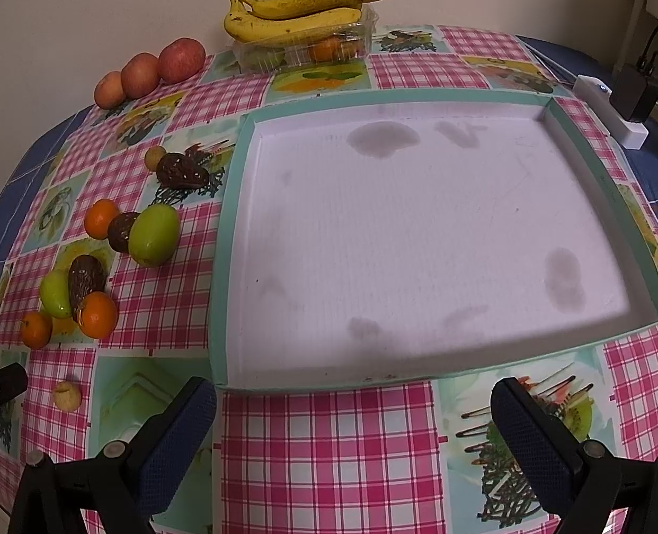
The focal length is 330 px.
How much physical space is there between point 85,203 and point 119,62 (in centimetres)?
35.8

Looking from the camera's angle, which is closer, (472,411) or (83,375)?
(472,411)

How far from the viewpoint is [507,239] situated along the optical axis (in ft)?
0.642

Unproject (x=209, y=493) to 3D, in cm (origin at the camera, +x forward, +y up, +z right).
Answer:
(14.4, -12.8, -7.2)

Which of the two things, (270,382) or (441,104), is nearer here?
(270,382)

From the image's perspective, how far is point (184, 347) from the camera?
0.196 m

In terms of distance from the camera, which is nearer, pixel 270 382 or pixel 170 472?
pixel 170 472

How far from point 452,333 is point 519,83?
311mm

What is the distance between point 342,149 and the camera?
0.257 meters

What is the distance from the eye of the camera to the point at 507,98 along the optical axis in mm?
241

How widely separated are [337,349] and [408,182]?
13.1 cm

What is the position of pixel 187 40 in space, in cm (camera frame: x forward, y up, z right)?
(37.9, 35.3, -22.4)

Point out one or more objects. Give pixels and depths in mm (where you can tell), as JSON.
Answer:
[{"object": "shallow white tray", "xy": [422, 236], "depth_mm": 206}, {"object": "white charger", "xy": [608, 111]}]

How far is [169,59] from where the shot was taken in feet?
1.231

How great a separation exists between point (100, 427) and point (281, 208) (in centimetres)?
21.3

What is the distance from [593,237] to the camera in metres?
0.186

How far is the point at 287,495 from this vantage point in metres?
0.140

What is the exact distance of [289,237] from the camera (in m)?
0.221
